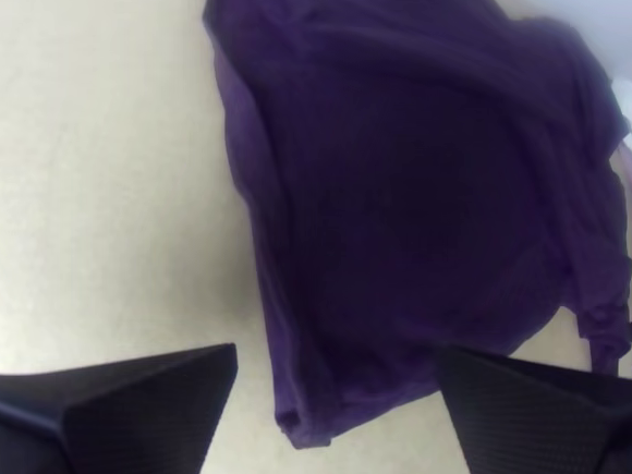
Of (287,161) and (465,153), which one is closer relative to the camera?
(287,161)

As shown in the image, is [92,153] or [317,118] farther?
[317,118]

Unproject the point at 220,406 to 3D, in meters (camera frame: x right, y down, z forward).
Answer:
(-0.027, 0.048, 0.096)

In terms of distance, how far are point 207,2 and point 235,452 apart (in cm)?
20.1

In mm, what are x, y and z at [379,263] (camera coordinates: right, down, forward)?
(29, 12, 167)

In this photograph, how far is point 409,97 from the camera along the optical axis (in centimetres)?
20.4

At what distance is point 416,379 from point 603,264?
0.22m

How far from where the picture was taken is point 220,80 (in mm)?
151

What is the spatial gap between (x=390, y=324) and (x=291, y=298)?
48mm

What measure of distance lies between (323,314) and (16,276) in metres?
0.12

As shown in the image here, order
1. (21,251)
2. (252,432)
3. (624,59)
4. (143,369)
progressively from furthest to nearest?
(624,59) → (252,432) → (21,251) → (143,369)

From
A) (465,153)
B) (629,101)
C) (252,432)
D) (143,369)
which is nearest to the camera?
(143,369)

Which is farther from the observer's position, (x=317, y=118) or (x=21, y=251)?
(x=317, y=118)

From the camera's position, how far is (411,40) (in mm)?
203

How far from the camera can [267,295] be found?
5.46 inches

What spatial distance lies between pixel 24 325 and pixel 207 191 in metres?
0.09

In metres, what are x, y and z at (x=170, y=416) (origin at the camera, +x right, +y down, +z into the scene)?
(-0.032, 0.038, 0.069)

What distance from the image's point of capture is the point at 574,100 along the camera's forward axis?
32.7 cm

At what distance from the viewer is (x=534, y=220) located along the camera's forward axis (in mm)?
240

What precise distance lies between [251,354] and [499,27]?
34.1 centimetres

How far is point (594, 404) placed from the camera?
0.04 meters

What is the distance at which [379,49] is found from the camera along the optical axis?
7.53 inches

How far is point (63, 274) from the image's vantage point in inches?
4.31
